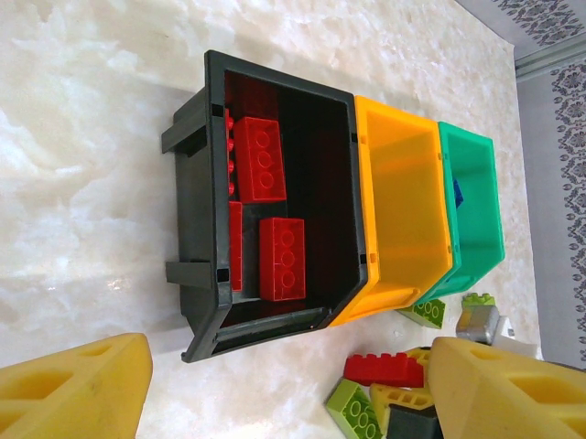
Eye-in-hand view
Operator: How much reach is still needed along the approach axis to get level with the orange-yellow bin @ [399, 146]?
A: 29 cm
B: 14 cm
Robot: A
Operator: Camera view: the orange-yellow bin left or right of the gripper?
A: right
B: left
Robot: A
Operator: how much further does the gripper need to advance to be level with the black container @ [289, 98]
A: 19 cm
B: 10 cm
Robot: A
Operator: Along the gripper's forward direction, how far do the fingertips have left to the red lego @ [281, 233]?
A: 18 cm
B: 36 cm
Robot: A
Operator: Aligning with the black container. Lateral correction? Vertical correction?
A: 0 cm to the left, then 4 cm down
B: 0 cm to the left, then 4 cm up
Robot: B
